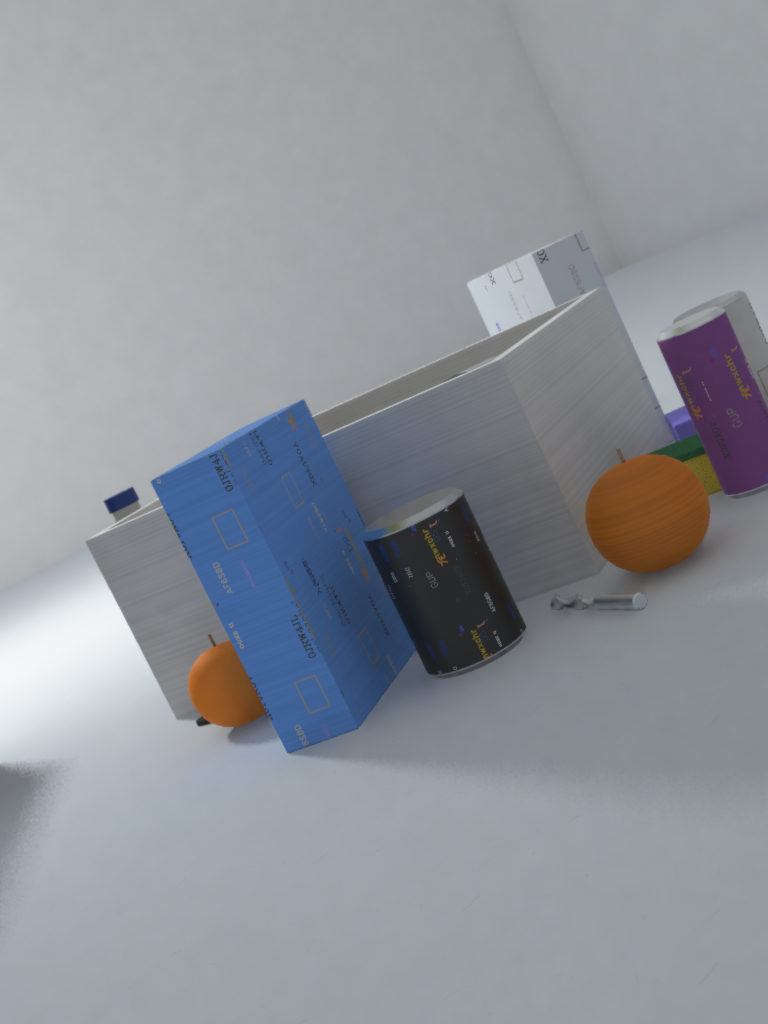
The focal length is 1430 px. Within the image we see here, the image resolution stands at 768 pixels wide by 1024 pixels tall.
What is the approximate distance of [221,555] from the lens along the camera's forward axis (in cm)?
92.2

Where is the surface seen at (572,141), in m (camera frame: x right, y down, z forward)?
(0.604, -1.187, 4.574)

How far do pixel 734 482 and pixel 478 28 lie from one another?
374.9 cm

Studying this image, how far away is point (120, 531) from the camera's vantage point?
117.0cm

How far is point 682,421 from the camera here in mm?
1280

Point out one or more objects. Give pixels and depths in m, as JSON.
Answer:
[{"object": "can", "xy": [720, 398], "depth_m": 1.022}]

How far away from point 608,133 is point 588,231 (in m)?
0.324

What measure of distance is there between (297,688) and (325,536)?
115 millimetres

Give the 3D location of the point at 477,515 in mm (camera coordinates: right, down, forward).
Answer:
(69, 3, 1046)

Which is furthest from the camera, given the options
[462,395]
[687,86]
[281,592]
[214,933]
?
[687,86]

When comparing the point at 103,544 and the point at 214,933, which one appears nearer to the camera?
the point at 214,933

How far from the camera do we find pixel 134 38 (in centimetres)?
394.3

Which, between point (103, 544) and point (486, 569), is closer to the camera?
point (486, 569)

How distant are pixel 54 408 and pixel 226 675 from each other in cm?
282.5

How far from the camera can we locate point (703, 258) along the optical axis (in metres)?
3.443

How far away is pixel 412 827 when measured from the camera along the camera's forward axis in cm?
71.5

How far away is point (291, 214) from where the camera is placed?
4.117 metres

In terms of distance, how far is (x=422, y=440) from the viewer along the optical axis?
3.424 ft
